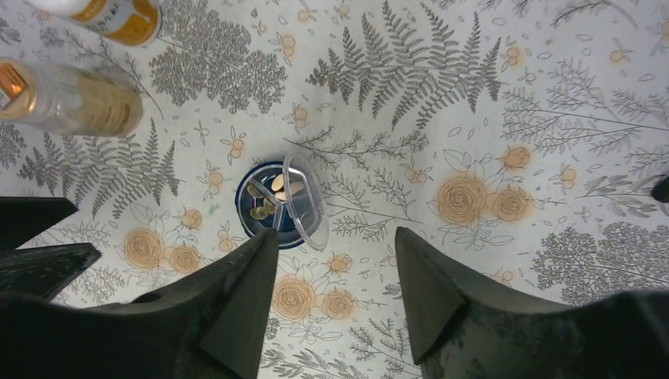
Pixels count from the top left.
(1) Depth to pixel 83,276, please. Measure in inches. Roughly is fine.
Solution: 13 in.
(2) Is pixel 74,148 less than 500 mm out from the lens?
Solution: Yes.
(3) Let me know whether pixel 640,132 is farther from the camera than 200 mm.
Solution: Yes.
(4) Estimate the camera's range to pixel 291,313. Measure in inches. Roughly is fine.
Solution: 12 in.
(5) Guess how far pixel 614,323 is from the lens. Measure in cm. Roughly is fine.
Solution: 4 cm.
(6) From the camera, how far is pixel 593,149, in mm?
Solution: 274 mm.
